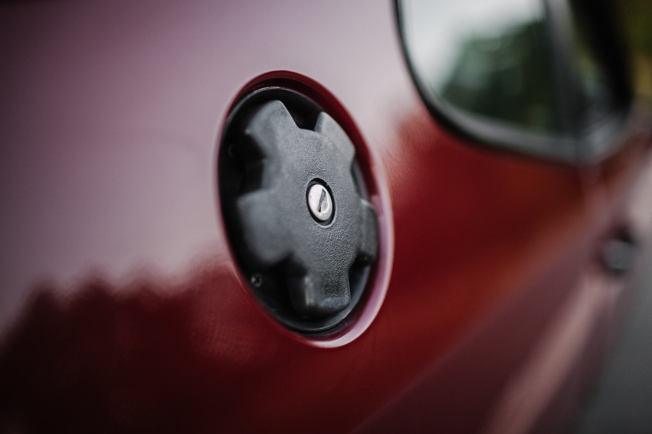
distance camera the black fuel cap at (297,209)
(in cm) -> 32.2 centimetres
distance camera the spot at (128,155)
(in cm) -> 28.3 centimetres
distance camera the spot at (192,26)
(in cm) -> 31.9 centimetres
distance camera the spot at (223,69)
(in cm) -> 32.0 centimetres
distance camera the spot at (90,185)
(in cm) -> 27.3 centimetres
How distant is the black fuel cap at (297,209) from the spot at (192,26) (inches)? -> 4.2 inches
